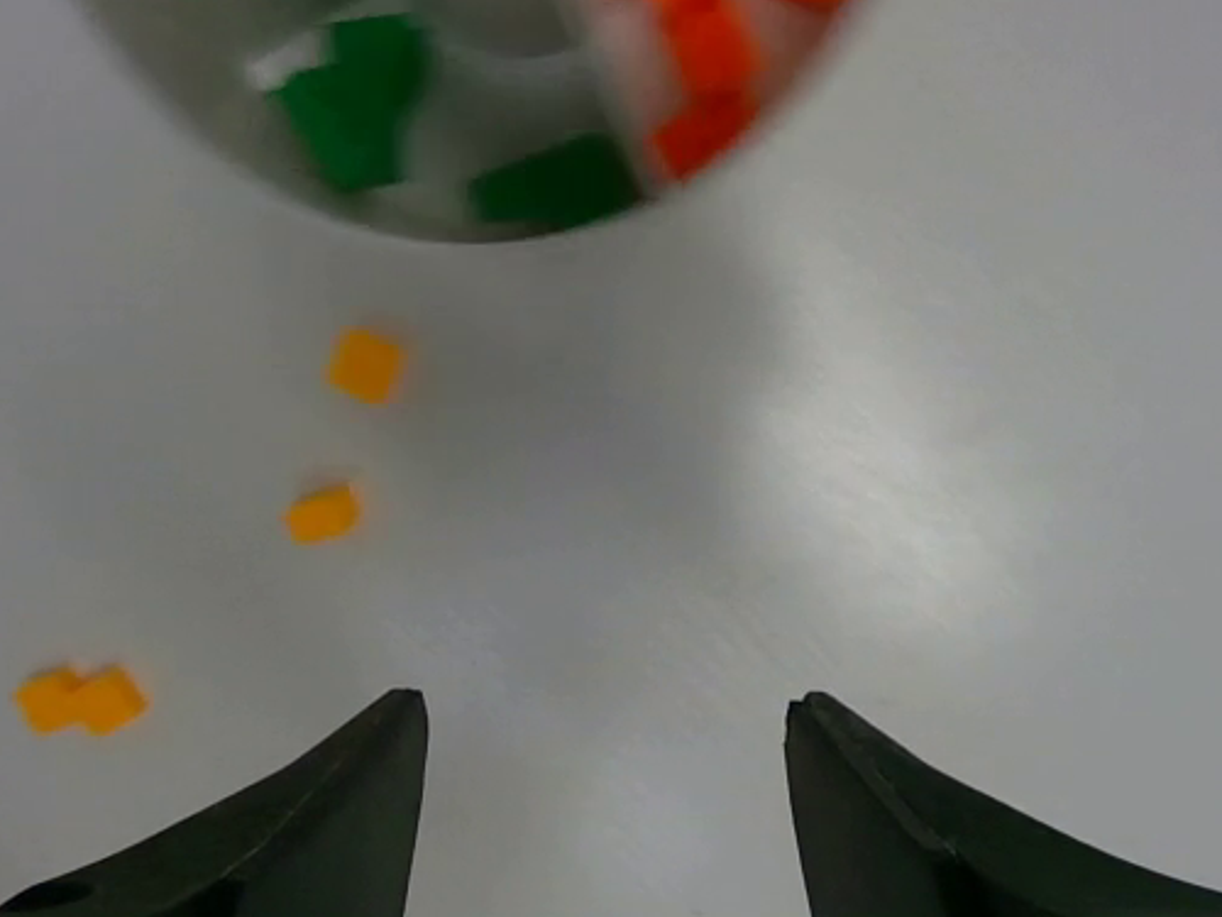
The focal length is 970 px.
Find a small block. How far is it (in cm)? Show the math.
Location: (367, 358)
Edge pixels: (333, 353), (397, 377)
Size in pixels = √((397 − 333)² + (377 − 353)²) = 68 px
Real size ≈ 1.8 cm
Depth = focal length × real size / size in pixels = 970 × 1.8 / 68 = 25.7 cm
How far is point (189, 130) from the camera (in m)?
0.160
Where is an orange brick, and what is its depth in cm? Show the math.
Location: (47, 700)
Edge pixels: (40, 673), (66, 726)
Size in pixels = √((66 − 40)² + (726 − 673)²) = 59 px
Real size ≈ 1.8 cm
Depth = focal length × real size / size in pixels = 970 × 1.8 / 59 = 29.6 cm
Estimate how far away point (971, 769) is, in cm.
29.3
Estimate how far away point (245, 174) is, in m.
0.160
